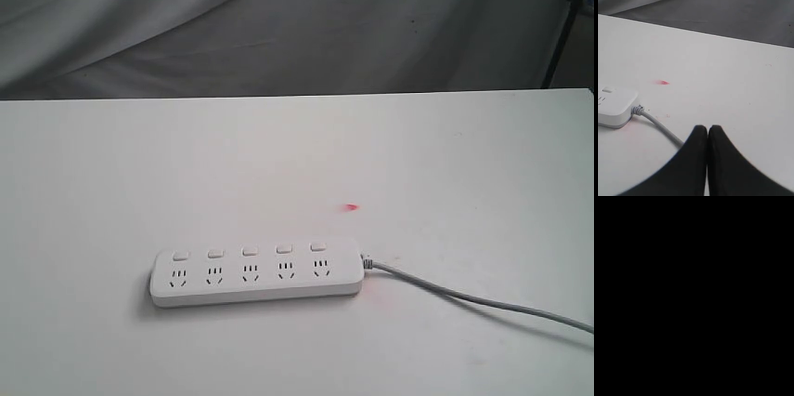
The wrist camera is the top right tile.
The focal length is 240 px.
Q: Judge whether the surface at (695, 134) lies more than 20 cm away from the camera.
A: No
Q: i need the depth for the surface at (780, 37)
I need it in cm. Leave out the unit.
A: 116.1
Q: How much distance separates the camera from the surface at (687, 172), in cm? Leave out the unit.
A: 7.4
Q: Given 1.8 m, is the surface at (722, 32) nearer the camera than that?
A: Yes
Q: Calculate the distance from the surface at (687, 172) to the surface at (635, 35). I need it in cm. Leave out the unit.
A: 63.2
